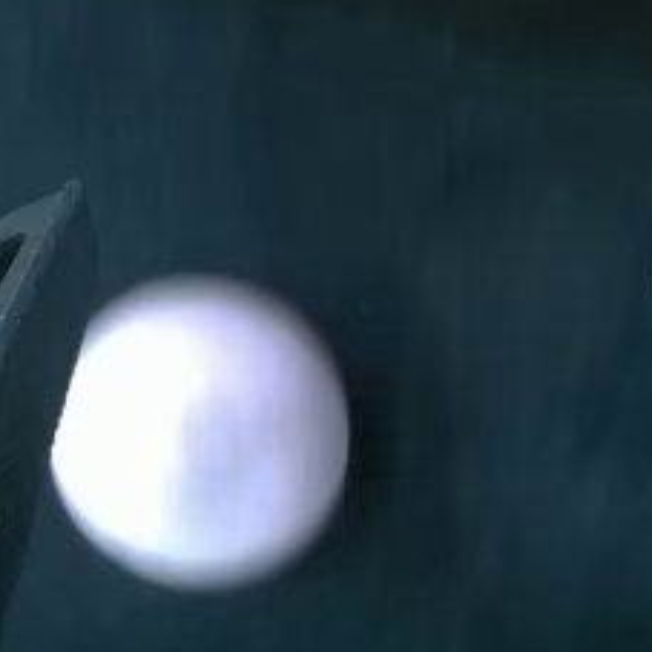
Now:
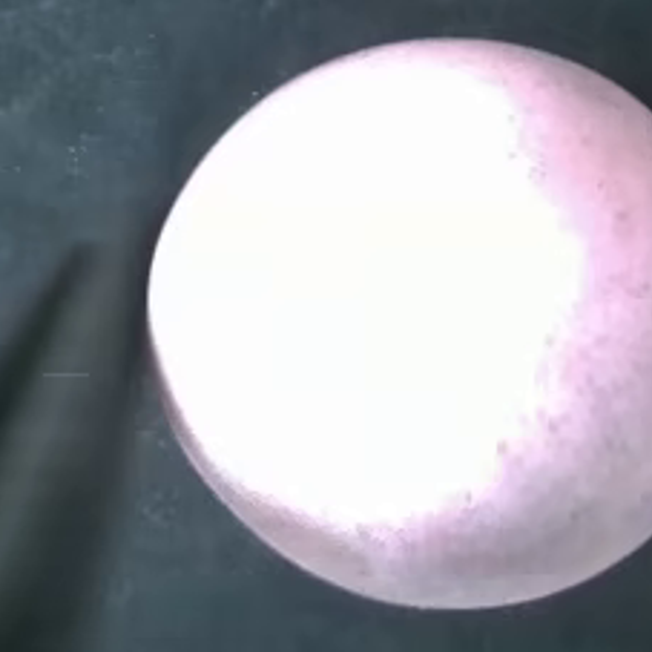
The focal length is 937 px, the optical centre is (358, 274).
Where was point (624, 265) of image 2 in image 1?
[257, 381]
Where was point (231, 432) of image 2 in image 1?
[80, 443]
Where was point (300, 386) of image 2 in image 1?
[113, 418]
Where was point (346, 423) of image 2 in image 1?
[128, 434]
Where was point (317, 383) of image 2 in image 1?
[120, 417]
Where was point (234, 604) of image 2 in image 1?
out of view
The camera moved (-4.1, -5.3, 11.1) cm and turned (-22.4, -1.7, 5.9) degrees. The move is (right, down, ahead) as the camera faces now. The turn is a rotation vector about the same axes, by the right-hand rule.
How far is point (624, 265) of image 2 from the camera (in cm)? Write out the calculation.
Same point in image 1: (257, 381)
Lens distortion: small
Without the rotation = (257, 381) rotated by (22.4, 1.7, -5.9) degrees = (275, 17)
Parallax in x = 275 - 624 = -349 px
Pixels from centre = 275 - 358 = -83 px
Depth = (focal length * move right - pixels from centre * move ahead) / parallax = (937 * (-4.1) - (-83) * 11.1) / (-349) = (-3841.7 - (-921.3)) / (-349) = -2920.4 / (-349) = 8.4 cm
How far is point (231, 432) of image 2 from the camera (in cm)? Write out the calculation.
Same point in image 1: (80, 443)
Lens distortion: small
Without the rotation = (80, 443) rotated by (22.4, 1.7, -5.9) degrees = (110, 99)
Parallax in y = 99 - 432 = -333 px
Pixels from centre = 99 - 274 = -175 px
Depth = (focal length * move down - pixels from centre * move ahead) / parallax = (937 * (-5.3) - (-175) * 11.1) / (-333) = (-4966.1 - (-1942.5)) / (-333) = -3023.6 / (-333) = 9.1 cm
